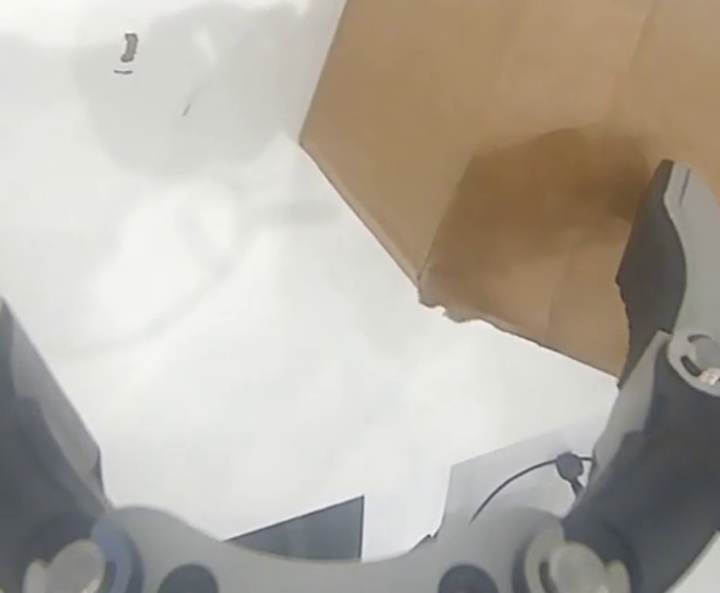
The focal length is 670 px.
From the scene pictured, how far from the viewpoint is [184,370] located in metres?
0.237

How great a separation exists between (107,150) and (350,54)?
0.074 metres

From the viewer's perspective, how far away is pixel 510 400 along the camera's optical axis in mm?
320

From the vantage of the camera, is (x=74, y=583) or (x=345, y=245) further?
(x=345, y=245)

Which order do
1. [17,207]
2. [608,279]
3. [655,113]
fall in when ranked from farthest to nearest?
[17,207], [608,279], [655,113]

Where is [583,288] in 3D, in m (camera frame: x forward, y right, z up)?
(0.136, 0.044, 0.002)

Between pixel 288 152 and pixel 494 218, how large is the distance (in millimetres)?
93

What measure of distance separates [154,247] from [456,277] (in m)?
0.108

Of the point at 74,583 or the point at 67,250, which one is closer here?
the point at 74,583

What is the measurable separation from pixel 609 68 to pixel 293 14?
0.099 meters

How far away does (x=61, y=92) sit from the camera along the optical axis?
16.7 cm

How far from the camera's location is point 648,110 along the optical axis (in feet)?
0.374

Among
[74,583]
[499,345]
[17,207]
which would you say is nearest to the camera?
[74,583]

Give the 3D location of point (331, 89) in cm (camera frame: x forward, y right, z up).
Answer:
(18.1, -0.8, 5.8)

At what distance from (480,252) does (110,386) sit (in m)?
0.149

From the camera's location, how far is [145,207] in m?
0.195

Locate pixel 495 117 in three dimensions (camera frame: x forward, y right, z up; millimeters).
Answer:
(120, 25, 33)

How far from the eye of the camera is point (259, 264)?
0.224 metres

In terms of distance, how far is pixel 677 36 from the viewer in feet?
0.353

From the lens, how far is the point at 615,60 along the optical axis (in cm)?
11.1

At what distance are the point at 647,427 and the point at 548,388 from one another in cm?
25.5

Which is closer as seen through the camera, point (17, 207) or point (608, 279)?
point (608, 279)

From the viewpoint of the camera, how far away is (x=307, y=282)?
236mm
